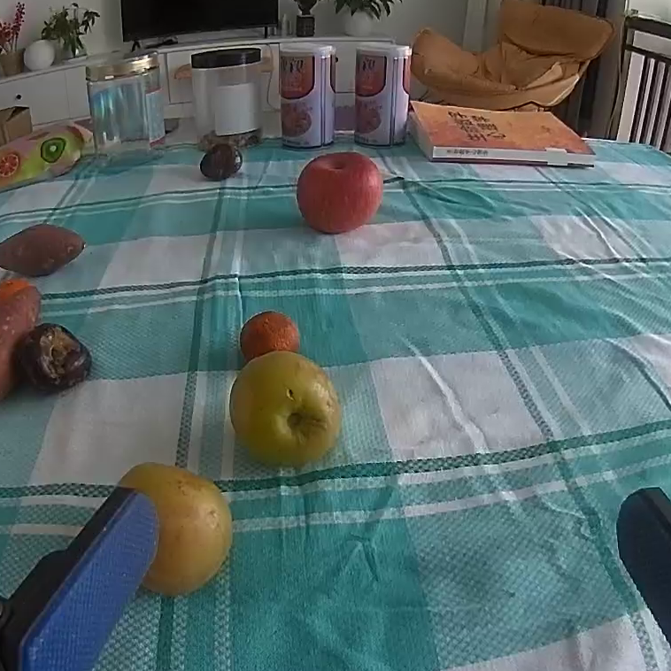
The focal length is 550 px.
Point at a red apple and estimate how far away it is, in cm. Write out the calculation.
Position in the image: (339, 187)
Endpoints: (296, 192), (381, 192)
Span in pixels = 381 - 296 = 85 px
Actual span: about 6.6 cm
Depth = focal length * actual span / span in pixels = 550 * 6.6 / 85 = 42.7 cm
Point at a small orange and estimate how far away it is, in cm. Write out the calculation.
Position in the image: (270, 330)
Endpoints: (240, 339), (296, 328)
Span in pixels = sqrt((296 - 240)^2 + (339 - 328)^2) = 57 px
Actual span: about 3.1 cm
Depth = focal length * actual span / span in pixels = 550 * 3.1 / 57 = 29.9 cm
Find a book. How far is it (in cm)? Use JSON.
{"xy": [447, 131], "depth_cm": 59.8}
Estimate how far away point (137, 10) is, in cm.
231.6
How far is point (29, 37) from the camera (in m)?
2.241
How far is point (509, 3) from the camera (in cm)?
221.3
